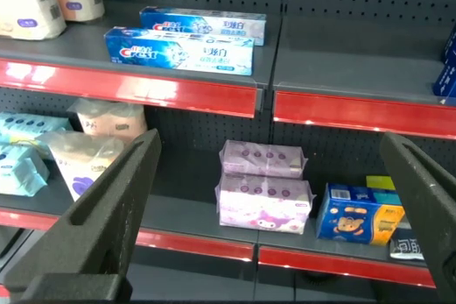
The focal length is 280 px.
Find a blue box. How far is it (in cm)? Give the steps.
Position in the image: (362, 212)
Edges: (320, 210), (401, 219)
Span in pixels = √((401 − 320)² + (219 − 210)²) = 81 px
Physical span ≈ 16.7 cm
Depth = focal length × physical span ÷ span in pixels = 280 × 16.7 ÷ 81 = 57.7 cm
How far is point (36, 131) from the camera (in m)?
0.73
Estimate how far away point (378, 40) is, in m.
0.50
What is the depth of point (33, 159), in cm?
70.6
